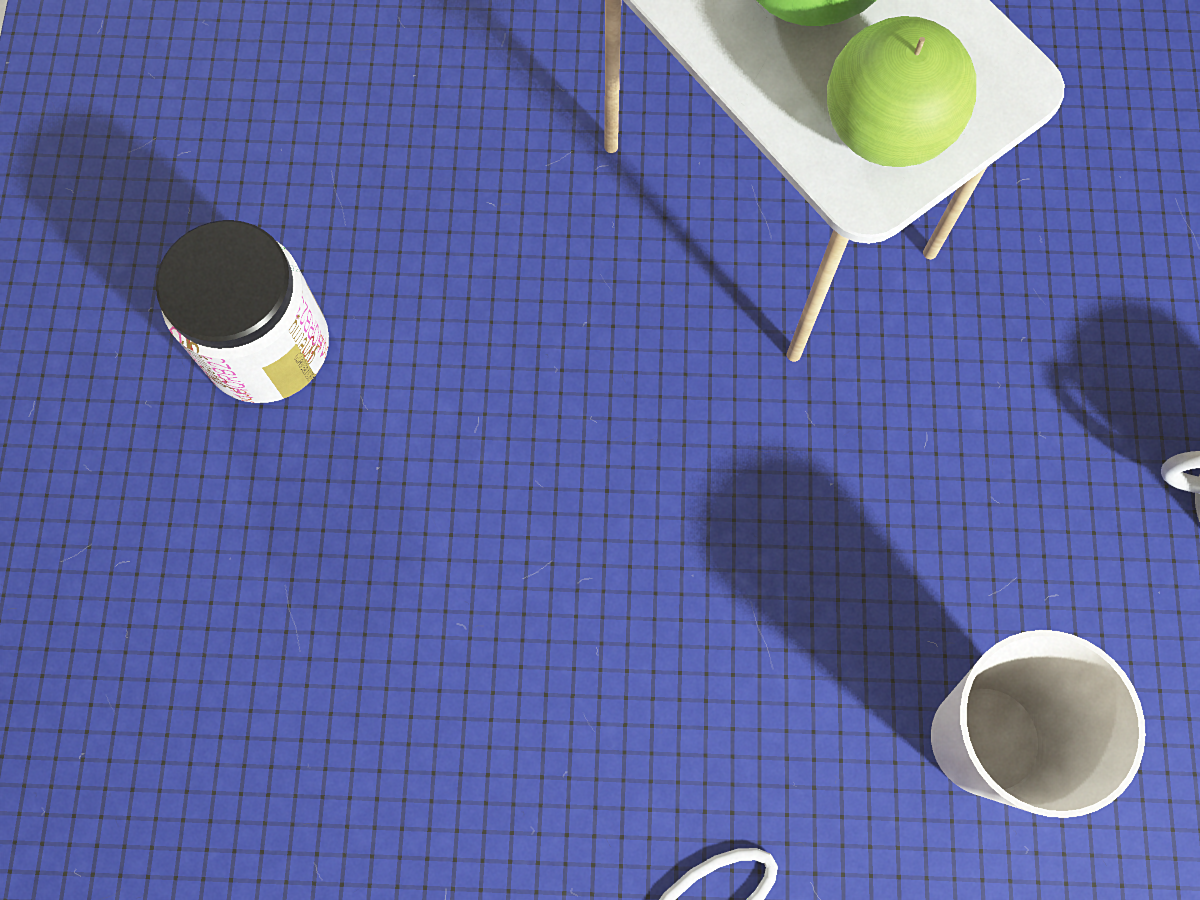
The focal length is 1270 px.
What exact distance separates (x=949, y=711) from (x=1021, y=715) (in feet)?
0.30

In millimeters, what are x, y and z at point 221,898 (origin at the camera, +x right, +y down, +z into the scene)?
(-214, 253, 717)

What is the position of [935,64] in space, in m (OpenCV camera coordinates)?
(0.150, -0.173, 0.570)

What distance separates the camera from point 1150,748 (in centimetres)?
74.1

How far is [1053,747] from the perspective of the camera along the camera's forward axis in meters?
0.72

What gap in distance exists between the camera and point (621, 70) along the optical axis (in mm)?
876

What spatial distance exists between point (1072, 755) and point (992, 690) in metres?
0.07

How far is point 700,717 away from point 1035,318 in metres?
0.34

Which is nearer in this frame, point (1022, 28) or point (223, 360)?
point (223, 360)

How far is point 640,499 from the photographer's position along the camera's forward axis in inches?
30.92

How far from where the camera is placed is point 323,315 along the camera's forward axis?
0.81 meters

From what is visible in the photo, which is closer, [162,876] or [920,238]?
[162,876]

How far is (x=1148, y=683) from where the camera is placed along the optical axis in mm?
752

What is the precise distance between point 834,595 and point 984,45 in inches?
12.69

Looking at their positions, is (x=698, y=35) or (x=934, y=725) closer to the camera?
(x=698, y=35)

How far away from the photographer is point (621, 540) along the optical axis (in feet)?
2.55

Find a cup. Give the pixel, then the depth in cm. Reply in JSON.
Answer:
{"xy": [1042, 726], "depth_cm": 73.2}

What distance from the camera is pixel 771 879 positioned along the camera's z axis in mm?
713
